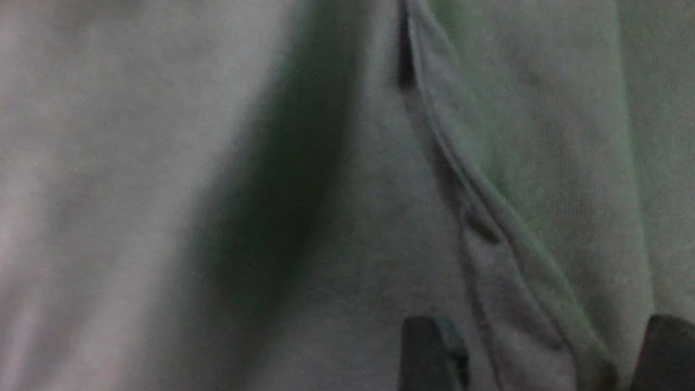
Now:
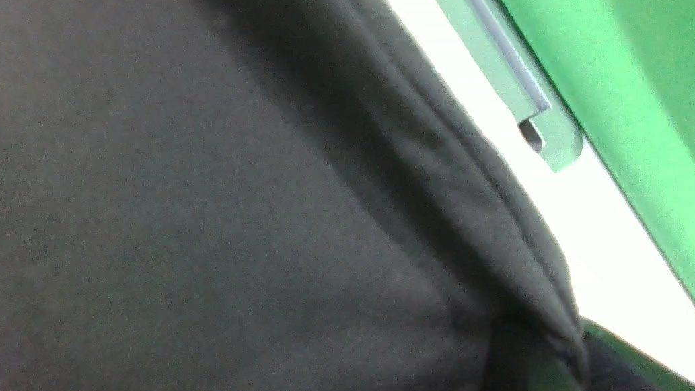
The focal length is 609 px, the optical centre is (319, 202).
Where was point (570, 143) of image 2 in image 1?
out of view
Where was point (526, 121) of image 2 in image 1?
out of view
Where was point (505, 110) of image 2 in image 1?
out of view
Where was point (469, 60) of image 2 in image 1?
out of view
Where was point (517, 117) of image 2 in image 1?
out of view
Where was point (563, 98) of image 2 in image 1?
out of view
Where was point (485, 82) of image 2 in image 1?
out of view
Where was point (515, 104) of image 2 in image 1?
out of view
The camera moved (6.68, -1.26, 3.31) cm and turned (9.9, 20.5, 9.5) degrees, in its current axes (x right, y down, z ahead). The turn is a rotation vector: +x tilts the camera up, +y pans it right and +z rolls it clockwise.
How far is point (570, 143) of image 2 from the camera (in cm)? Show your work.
Match in image 1: out of view, so can't triangulate
Depth: about 20.9 cm
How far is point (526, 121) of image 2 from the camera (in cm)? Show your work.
Match in image 1: out of view, so can't triangulate
Depth: about 20.5 cm
